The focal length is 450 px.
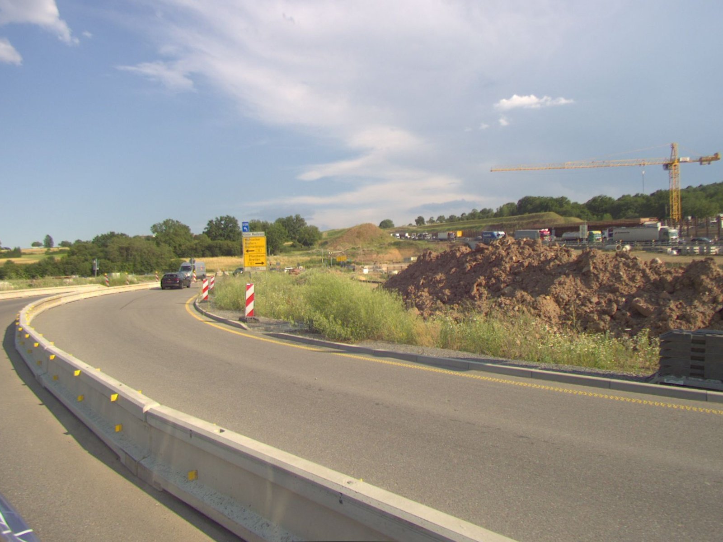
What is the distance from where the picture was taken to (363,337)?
9.66 metres

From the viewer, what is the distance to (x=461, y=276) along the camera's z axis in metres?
19.7

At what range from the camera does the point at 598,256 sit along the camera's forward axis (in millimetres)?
13143

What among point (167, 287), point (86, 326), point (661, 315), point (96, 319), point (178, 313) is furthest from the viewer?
point (167, 287)

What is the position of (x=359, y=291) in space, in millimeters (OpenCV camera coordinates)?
(-53, 458, 10708)

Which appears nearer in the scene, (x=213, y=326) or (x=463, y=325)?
(x=463, y=325)

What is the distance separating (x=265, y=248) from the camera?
39.0 meters

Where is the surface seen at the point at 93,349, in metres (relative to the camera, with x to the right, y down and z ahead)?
(-5.45, 1.56, 8.97)

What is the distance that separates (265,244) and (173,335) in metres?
28.0

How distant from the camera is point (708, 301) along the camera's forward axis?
33.3ft

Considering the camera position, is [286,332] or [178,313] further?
[178,313]

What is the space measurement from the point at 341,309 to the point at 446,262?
1177 centimetres

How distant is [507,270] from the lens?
15976 millimetres

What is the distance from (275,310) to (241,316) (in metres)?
1.34

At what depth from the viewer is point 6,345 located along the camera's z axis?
9.58 m

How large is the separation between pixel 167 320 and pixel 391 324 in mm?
9126

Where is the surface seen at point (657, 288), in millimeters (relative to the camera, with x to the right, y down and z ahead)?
(7493, 425, 11746)

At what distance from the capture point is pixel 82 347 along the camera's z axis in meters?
9.47

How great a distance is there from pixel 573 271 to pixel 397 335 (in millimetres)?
6587

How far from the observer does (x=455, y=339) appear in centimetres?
1106

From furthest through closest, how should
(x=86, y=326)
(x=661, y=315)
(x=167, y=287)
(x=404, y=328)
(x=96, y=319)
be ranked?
(x=167, y=287) > (x=96, y=319) > (x=86, y=326) > (x=661, y=315) > (x=404, y=328)

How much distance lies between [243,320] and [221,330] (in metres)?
1.31

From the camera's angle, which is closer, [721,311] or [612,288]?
[721,311]
